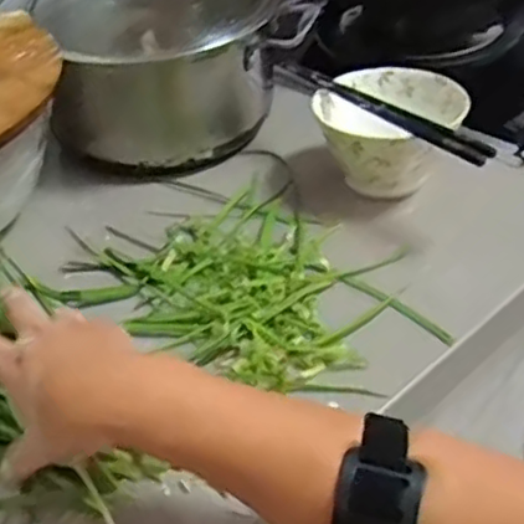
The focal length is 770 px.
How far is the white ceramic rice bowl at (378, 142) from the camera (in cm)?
67.2
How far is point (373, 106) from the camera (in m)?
0.63
